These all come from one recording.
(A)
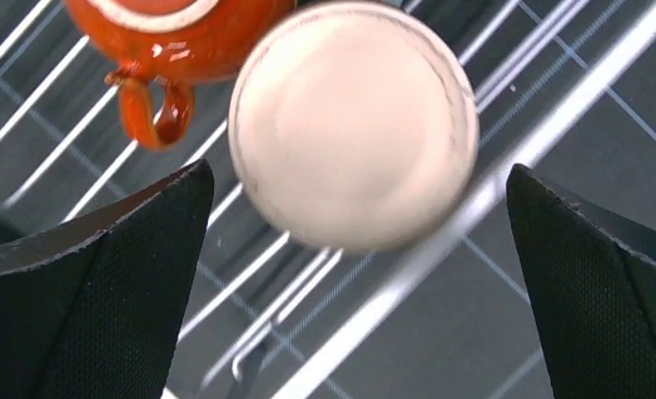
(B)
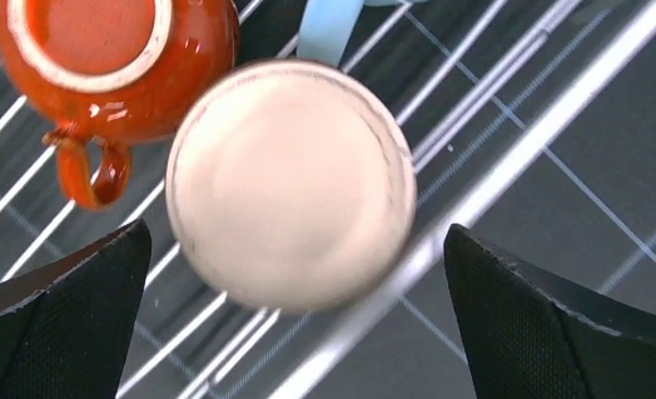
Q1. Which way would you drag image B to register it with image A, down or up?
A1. Up.

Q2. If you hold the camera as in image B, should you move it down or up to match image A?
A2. Down.

